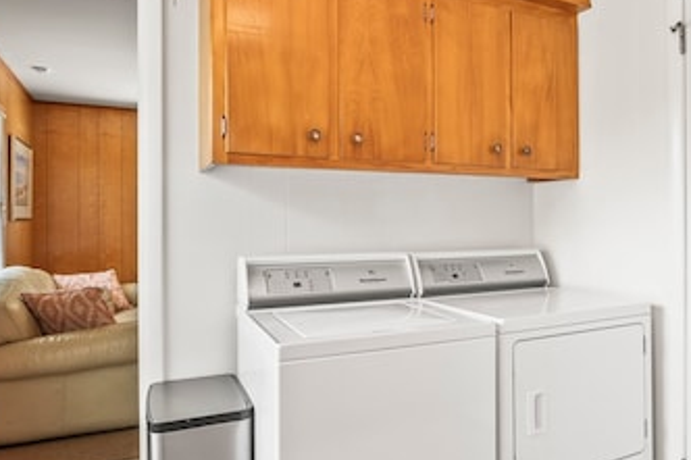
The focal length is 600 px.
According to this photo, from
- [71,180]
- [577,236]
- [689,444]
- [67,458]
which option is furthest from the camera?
[71,180]

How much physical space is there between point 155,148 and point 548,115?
154 centimetres

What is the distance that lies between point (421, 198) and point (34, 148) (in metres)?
5.25

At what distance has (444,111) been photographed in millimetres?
2265

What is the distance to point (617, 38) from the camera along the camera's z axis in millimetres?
2276

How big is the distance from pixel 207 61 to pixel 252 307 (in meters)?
0.84

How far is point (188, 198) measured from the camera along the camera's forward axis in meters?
2.23

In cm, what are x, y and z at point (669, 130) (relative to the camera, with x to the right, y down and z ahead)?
(119, -37, 203)

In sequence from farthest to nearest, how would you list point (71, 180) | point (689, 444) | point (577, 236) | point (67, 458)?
point (71, 180), point (67, 458), point (577, 236), point (689, 444)

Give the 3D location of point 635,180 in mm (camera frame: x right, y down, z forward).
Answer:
(1144, -197, 2204)

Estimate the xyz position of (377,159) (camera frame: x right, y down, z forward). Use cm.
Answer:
(13, -26, 217)

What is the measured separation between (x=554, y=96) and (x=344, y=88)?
96 cm

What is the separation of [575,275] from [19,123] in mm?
5219

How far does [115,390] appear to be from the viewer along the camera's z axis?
12.1ft

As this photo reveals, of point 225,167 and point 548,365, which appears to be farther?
point 225,167

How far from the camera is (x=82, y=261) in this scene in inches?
262

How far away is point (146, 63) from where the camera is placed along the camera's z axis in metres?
2.16

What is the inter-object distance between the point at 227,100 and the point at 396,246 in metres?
0.93

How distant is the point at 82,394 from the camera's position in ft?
11.9

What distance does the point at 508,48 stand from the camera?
2374 millimetres

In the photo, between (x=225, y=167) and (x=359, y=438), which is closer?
(x=359, y=438)

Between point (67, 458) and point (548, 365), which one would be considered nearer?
point (548, 365)

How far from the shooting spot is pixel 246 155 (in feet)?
6.60
